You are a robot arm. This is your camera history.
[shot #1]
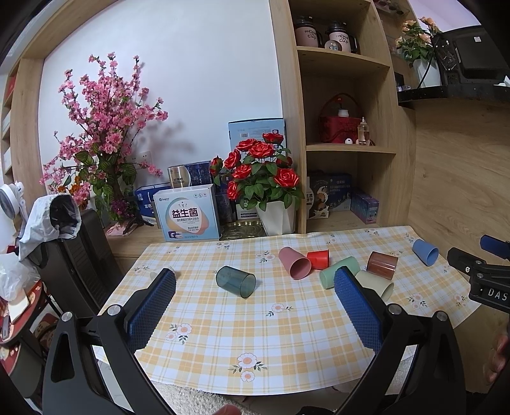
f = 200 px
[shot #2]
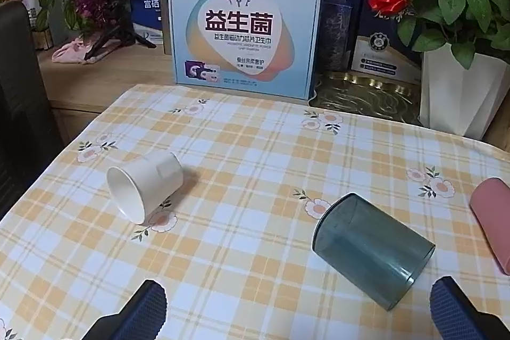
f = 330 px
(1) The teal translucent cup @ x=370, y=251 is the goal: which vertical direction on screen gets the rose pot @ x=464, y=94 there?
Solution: down
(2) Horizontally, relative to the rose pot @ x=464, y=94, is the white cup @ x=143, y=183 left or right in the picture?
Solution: left
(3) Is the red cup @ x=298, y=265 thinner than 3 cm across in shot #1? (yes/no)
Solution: no
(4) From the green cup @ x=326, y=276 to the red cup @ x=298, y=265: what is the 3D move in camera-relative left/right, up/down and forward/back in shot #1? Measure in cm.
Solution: left 5.6 cm; up 0.4 cm; forward 10.2 cm
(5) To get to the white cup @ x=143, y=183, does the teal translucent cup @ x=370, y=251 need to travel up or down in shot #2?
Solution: up
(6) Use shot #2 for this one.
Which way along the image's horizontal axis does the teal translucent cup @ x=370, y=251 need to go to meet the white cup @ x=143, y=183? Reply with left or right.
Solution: left
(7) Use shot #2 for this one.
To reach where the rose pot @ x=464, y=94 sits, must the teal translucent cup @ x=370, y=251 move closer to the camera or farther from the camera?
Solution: farther
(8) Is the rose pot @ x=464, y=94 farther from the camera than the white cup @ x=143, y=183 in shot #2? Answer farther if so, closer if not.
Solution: farther
